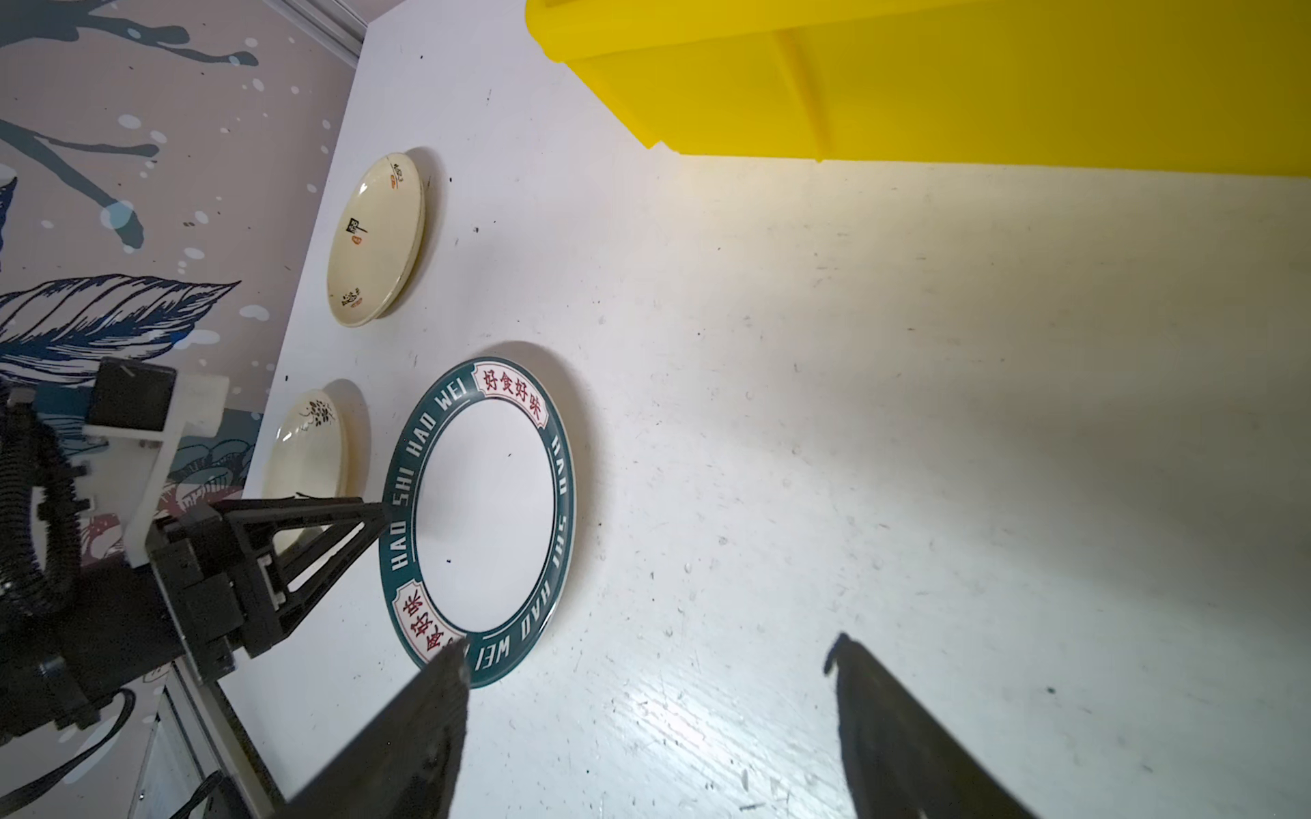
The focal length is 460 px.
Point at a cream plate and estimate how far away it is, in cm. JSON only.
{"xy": [379, 228], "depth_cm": 43.2}
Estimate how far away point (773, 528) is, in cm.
19.6
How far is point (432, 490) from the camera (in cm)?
32.8
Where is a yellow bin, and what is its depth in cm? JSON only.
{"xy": [1103, 83], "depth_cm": 12.5}
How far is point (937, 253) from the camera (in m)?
0.180
